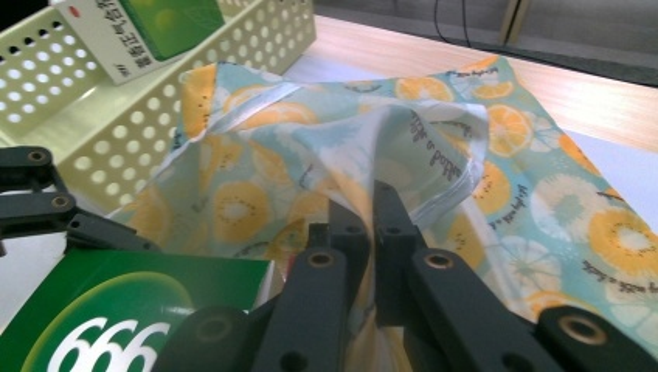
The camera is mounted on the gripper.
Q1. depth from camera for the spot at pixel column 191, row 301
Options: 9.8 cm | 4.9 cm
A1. 9.8 cm

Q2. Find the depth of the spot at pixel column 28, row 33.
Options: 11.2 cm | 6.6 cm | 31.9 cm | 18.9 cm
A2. 31.9 cm

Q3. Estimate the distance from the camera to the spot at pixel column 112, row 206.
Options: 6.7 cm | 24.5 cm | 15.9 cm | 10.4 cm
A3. 24.5 cm

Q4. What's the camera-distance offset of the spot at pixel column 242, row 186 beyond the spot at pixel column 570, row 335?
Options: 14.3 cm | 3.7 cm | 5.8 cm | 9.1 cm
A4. 9.1 cm

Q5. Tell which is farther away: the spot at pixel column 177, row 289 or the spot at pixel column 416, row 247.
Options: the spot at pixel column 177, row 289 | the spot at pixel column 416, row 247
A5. the spot at pixel column 177, row 289

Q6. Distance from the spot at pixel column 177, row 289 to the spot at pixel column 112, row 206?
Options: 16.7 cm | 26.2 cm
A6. 16.7 cm

